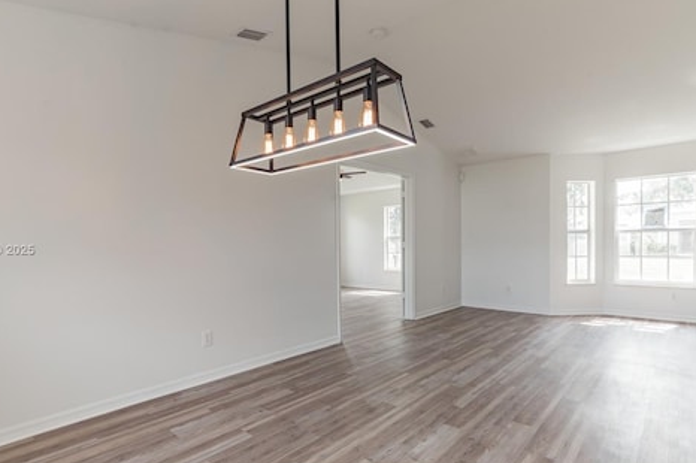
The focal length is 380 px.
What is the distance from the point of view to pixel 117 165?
3052 millimetres

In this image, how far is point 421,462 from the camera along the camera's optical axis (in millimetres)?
2343

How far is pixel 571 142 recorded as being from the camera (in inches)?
251

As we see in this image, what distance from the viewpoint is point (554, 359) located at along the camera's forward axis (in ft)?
14.4

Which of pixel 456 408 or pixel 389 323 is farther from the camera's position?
pixel 389 323

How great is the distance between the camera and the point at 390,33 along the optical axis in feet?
13.6

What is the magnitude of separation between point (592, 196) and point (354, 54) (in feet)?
16.8

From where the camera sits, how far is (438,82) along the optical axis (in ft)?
16.8

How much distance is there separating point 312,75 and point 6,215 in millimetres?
3417

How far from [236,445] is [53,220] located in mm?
2138

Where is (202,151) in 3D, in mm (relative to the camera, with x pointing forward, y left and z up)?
(3608, 1397, 750)

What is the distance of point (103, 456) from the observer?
2.33 m

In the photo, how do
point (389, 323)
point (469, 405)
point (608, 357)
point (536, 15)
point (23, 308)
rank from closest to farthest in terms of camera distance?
point (23, 308) → point (469, 405) → point (536, 15) → point (608, 357) → point (389, 323)

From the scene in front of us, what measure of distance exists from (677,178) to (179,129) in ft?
24.2

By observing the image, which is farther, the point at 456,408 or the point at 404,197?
the point at 404,197

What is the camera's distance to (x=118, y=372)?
3.01 metres

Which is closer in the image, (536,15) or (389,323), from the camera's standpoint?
(536,15)

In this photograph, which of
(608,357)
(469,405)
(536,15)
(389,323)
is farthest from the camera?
(389,323)

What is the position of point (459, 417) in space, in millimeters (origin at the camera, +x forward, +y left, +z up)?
(2945, -841, -1434)

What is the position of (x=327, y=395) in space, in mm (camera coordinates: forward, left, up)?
(3315, 188, -1451)

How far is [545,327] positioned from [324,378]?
12.6 feet

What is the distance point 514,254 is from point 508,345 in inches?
108

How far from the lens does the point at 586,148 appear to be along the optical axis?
666 centimetres
